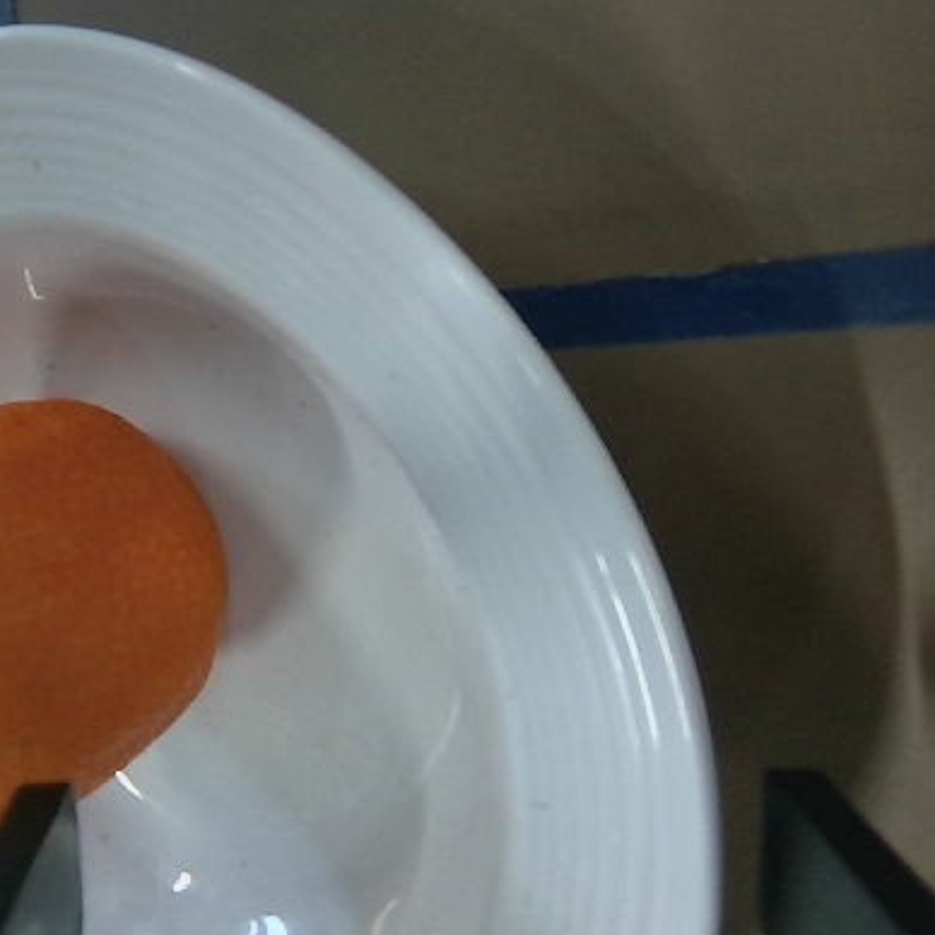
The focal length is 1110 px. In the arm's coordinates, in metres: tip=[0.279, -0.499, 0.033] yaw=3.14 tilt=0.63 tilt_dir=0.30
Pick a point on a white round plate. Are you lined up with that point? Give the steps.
White round plate: pixel (434, 769)
Where the gripper would land, going straight down: (472, 750)
Error right in the picture ≈ -0.013 m
Error up in the picture ≈ -0.015 m
Picture right, in the arm's axes = (cos(yaw), sin(yaw)) = (cos(3.14), sin(3.14)) = (-1.000, 0.002)
Picture up, in the arm's axes = (-sin(yaw), cos(yaw)) = (-0.002, -1.000)
Move = error right × picture right + error up × picture up = -0.013 × (-1.000, 0.002) + (-0.015) × (-0.002, -1.000) = (0.013, 0.015) m
Target = tip + move = (0.279, -0.499) + (0.013, 0.015) = (0.292, -0.484) m
Length of the move = √(0.013² + 0.015²) = 0.01985 m
Lined up (within 0.02 m)? 0.01985 < 0.02, so yes
